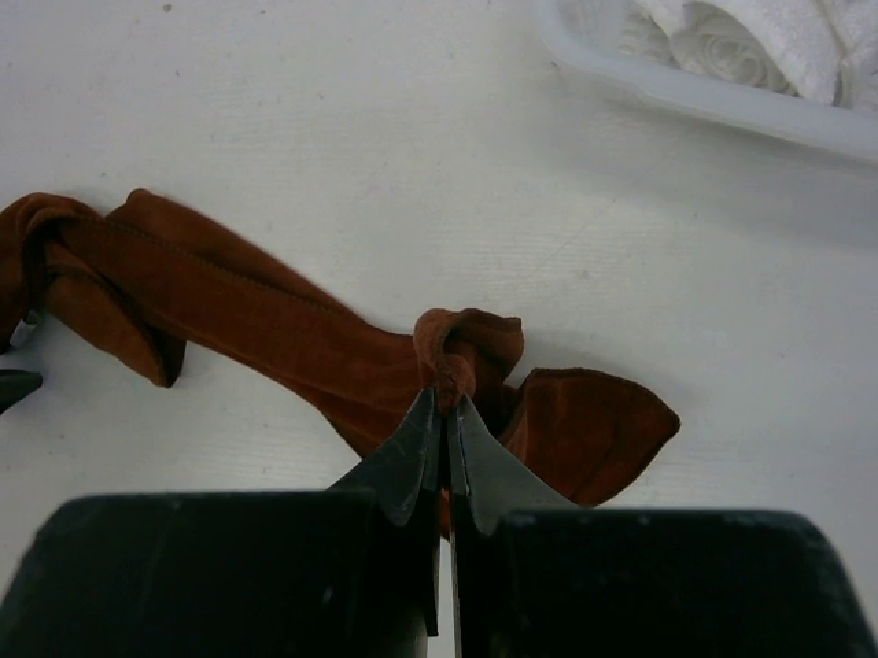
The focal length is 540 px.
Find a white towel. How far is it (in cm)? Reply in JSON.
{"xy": [773, 44], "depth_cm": 23.3}
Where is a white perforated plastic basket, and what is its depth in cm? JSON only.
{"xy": [620, 37], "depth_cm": 32.8}
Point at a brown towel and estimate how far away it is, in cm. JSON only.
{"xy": [147, 277], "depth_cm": 35.3}
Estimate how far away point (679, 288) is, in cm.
32.8
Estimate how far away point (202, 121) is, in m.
0.369
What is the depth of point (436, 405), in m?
0.129
